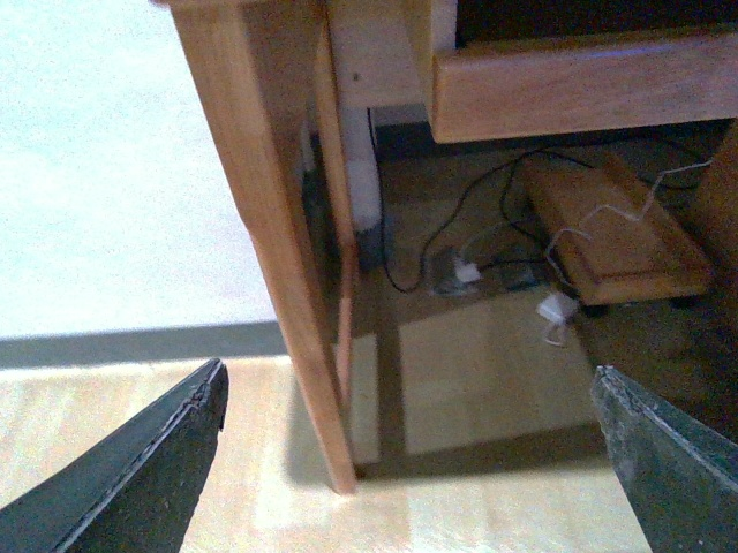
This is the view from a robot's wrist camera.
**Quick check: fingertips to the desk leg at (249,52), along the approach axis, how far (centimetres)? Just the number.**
19.2

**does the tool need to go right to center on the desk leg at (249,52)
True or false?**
False

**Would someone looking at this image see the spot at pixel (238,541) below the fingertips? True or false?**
True

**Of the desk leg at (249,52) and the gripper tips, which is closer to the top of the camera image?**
The desk leg at (249,52)

